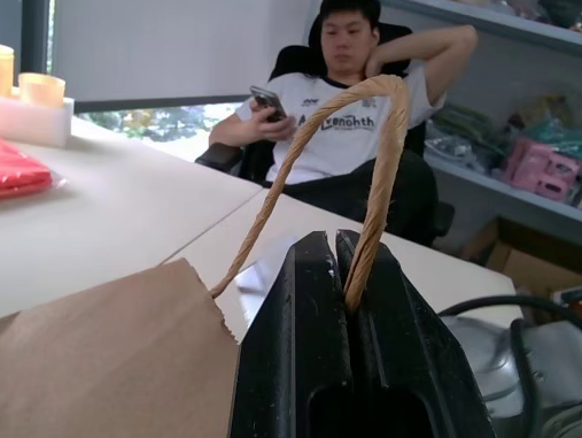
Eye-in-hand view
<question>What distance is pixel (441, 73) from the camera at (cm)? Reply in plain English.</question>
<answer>Pixel (441, 73) sits about 112.6 cm away.</answer>
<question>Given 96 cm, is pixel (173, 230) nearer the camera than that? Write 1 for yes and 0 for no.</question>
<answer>1</answer>
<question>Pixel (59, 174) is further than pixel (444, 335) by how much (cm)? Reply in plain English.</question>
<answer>I'd say 49.6 cm.</answer>
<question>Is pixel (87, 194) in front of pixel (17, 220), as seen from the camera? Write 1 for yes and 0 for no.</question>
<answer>0</answer>
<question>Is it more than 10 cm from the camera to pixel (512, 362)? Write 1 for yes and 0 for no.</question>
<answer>1</answer>
